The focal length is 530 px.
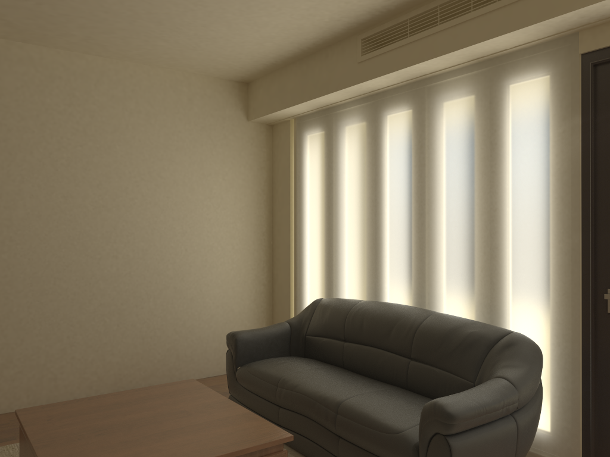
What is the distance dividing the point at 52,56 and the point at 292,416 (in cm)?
350

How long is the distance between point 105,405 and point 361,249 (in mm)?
2356

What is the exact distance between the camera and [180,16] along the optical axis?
3781 millimetres

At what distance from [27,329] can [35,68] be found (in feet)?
7.09

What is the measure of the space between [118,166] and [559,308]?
3.72m

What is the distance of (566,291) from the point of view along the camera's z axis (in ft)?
9.99

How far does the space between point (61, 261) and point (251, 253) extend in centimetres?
184

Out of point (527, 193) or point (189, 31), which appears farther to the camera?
point (189, 31)

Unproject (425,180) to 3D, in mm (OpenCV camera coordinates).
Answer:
(890, -360, 3915)

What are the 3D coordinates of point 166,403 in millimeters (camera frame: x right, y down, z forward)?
(-788, 998, 3004)

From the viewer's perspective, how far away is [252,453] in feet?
8.03

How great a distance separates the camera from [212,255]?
17.4 ft

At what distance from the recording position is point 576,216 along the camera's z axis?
118 inches

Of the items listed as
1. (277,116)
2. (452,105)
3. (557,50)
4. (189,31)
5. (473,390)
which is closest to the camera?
(473,390)

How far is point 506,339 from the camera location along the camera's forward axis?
306cm

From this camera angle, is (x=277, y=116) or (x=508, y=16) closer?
(x=508, y=16)

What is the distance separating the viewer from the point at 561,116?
307 cm

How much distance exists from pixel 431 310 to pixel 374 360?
0.54 metres

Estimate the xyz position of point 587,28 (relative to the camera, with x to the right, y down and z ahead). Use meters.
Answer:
(1.58, -1.11, 2.95)

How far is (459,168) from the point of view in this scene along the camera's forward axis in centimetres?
366

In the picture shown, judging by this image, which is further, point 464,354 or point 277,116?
point 277,116

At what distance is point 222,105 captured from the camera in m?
5.36

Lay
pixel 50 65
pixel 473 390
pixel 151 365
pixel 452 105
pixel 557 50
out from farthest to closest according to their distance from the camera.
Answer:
pixel 151 365, pixel 50 65, pixel 452 105, pixel 557 50, pixel 473 390
